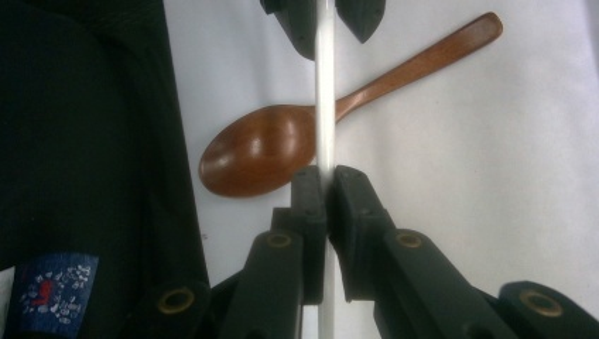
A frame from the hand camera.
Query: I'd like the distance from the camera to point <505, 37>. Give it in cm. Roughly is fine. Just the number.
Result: 18
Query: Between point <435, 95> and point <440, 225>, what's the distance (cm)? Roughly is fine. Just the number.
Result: 7
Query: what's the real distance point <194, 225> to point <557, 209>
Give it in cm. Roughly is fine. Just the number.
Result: 20
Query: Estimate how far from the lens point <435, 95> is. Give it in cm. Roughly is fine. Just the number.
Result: 17
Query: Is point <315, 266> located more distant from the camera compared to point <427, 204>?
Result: No
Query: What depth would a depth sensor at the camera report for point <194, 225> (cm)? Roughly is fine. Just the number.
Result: 17
